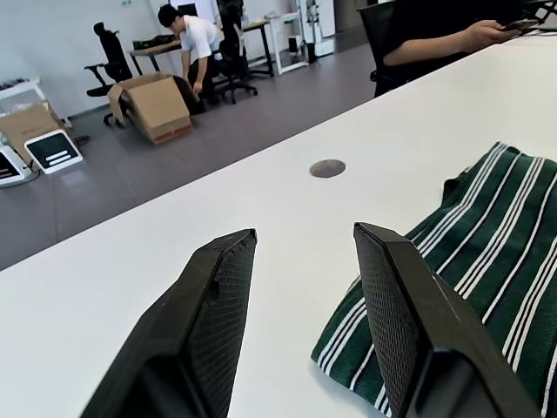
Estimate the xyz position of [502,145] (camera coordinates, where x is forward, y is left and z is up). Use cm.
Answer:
(34.0, -27.7, 10.0)

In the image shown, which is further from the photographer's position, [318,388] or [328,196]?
[328,196]

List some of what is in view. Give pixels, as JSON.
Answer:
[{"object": "round cable grommet", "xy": [328, 168]}, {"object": "long white table", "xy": [262, 226]}, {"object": "black swivel chair", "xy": [109, 52]}, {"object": "desk", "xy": [163, 48]}, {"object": "wide grey floor", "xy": [262, 114]}, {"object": "open cardboard box", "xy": [157, 106]}]

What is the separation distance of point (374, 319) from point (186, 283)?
0.054 metres

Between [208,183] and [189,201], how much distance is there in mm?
52

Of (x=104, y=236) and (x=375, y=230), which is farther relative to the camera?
(x=104, y=236)

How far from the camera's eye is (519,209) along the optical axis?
0.874ft

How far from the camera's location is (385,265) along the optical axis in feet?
0.223

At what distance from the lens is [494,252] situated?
0.237m

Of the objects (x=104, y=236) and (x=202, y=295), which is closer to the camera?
(x=202, y=295)

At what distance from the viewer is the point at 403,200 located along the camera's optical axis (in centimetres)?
32.3

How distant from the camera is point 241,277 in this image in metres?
0.082

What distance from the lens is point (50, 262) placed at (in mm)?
354

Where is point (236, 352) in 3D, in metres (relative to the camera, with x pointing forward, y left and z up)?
(0.075, 0.015, -0.036)

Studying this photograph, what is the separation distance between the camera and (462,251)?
0.244 meters

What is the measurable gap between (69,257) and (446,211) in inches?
18.69

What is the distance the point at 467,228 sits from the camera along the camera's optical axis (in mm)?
262

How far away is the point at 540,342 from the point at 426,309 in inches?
7.65
